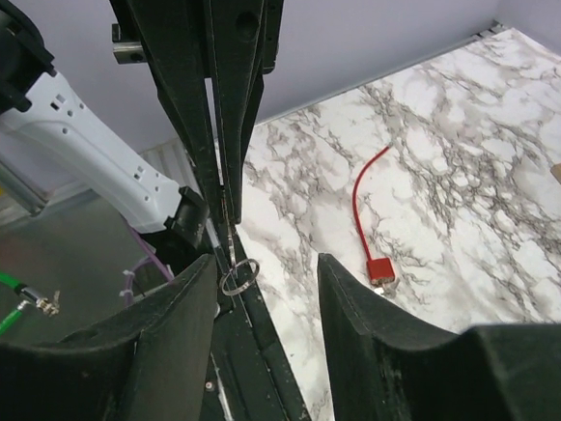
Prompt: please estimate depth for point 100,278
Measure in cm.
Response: 59.8 centimeters.

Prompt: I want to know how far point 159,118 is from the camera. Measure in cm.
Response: 71.5 centimeters.

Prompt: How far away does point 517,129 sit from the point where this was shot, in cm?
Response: 64.3 centimeters.

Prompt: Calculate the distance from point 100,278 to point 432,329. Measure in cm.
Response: 61.5 centimeters.

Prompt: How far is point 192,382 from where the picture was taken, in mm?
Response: 105 millimeters.

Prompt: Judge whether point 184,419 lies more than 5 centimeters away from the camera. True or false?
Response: True.

